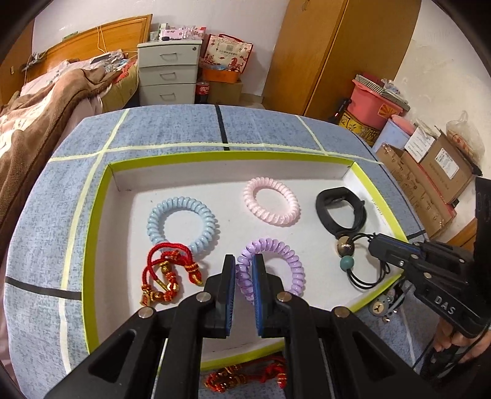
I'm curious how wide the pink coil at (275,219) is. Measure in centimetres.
5 cm

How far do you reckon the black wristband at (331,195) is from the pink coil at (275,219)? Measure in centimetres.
7 cm

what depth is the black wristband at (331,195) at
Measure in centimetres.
18 cm

